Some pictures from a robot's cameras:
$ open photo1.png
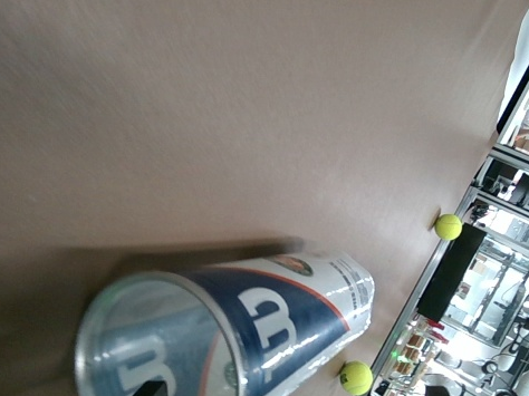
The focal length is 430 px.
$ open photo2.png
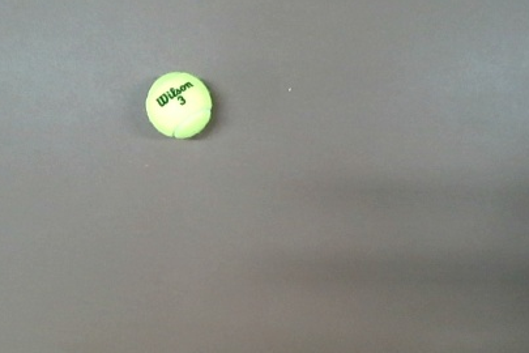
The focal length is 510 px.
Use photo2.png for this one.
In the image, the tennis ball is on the left.
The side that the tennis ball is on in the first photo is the right.
